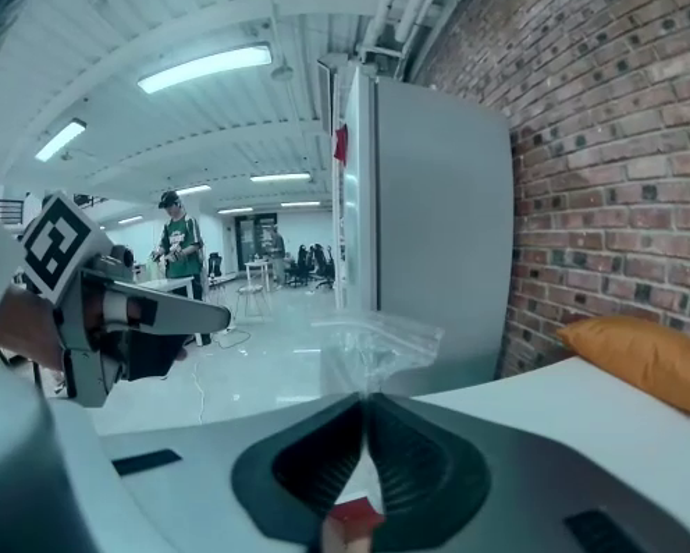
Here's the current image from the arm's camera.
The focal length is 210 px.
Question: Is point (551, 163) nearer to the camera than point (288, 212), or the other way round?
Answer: point (551, 163)

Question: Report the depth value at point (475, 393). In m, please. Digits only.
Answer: 0.28

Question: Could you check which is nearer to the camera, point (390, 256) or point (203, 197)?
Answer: point (390, 256)

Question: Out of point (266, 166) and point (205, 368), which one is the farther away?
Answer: point (266, 166)

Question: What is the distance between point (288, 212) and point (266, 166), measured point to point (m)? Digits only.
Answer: 1.02

